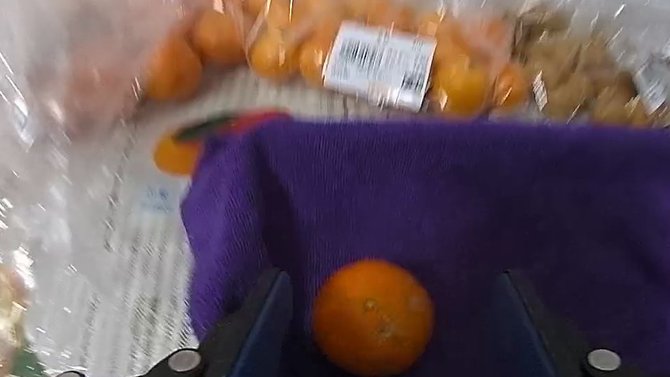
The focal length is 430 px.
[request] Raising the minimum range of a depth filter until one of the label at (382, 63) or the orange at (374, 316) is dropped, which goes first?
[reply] the orange
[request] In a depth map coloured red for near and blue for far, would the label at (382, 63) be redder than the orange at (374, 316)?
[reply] no
